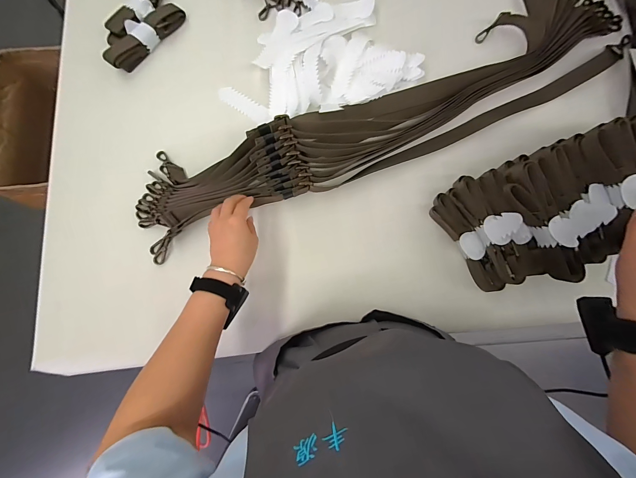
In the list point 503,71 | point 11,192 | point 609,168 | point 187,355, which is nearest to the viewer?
point 187,355

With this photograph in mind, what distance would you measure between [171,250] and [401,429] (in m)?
0.518

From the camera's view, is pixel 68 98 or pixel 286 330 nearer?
pixel 286 330

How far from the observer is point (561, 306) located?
517 millimetres

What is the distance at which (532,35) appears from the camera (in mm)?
642

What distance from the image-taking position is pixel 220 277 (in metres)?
0.419

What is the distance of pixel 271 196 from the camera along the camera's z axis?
558 millimetres

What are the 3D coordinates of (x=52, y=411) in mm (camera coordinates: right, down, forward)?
(-1489, 965, 1653)

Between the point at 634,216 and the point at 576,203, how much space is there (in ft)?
0.374

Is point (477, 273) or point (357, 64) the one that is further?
point (357, 64)

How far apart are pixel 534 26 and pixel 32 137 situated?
133.0 centimetres

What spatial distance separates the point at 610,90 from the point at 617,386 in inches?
25.29

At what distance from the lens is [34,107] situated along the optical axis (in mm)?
858

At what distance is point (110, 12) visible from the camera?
638 millimetres

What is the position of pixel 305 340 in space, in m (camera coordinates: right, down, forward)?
(-0.020, 0.155, 0.450)

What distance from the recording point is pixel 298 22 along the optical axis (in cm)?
66.7

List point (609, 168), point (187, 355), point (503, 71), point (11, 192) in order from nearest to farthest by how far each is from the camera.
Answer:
1. point (187, 355)
2. point (609, 168)
3. point (503, 71)
4. point (11, 192)

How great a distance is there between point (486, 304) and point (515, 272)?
9.2 centimetres

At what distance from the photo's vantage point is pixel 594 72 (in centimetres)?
61.4

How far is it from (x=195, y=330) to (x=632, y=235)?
20.64 inches

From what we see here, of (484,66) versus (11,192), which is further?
(11,192)

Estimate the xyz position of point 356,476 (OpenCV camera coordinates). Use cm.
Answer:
(2.3, 14.2, 17.7)

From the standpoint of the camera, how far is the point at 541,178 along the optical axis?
447 mm
